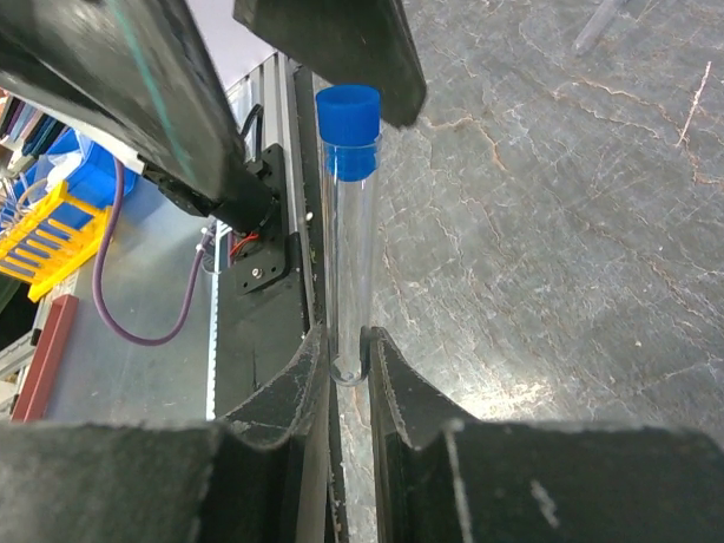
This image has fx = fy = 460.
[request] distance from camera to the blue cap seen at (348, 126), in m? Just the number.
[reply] 0.088
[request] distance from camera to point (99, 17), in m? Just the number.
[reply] 0.078
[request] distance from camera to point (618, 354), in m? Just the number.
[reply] 0.275
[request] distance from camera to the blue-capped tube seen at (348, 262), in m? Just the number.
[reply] 0.110
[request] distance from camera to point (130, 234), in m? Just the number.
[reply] 0.723
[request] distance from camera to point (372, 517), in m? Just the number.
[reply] 0.317
